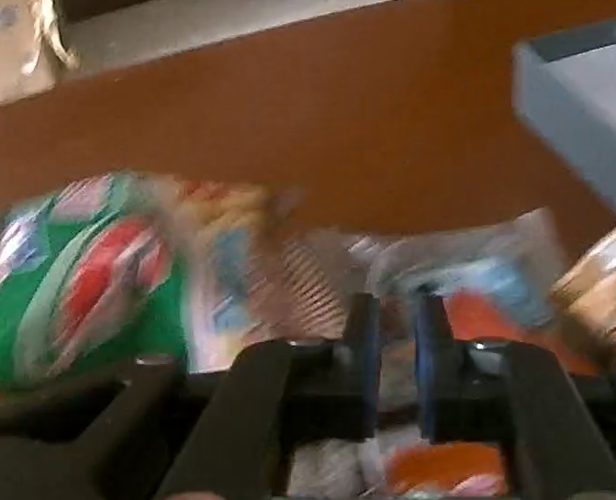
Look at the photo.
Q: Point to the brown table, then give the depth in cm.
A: (288, 95), 37.3 cm
